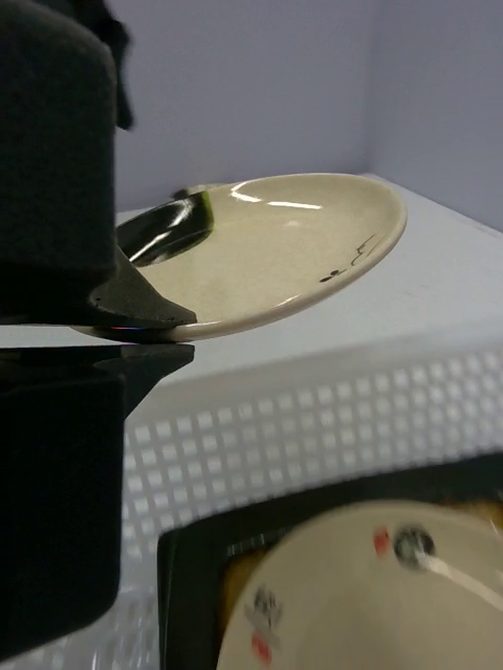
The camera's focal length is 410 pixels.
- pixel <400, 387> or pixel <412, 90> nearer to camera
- Pixel <400, 387>.
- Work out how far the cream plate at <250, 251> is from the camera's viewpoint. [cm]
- Approximately 20.1 cm.
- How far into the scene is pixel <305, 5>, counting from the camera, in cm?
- Approximately 83.9 cm.
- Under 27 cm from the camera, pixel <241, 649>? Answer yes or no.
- Yes.
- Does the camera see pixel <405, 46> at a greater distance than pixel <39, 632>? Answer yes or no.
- Yes.
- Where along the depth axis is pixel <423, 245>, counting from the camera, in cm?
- Approximately 54.0 cm.
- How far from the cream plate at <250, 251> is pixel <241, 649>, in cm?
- Approximately 16.4 cm.
